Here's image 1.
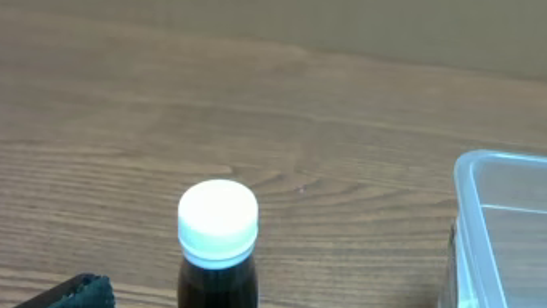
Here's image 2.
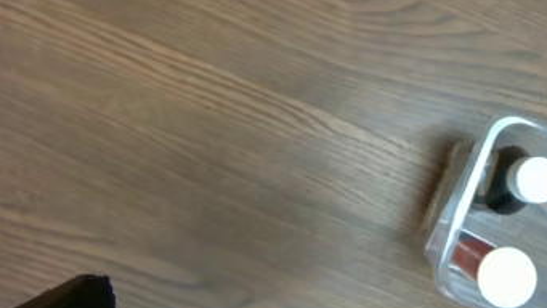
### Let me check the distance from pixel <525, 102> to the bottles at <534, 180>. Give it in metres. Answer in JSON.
{"answer_m": 0.142}

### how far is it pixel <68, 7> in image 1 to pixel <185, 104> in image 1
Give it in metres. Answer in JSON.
{"answer_m": 0.252}

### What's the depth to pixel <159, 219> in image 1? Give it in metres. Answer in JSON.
{"answer_m": 0.359}

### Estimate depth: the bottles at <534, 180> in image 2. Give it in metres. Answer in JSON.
{"answer_m": 0.311}

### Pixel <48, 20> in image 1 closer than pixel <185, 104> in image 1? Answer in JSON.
{"answer": false}

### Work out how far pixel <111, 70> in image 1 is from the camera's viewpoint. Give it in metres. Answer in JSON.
{"answer_m": 0.532}

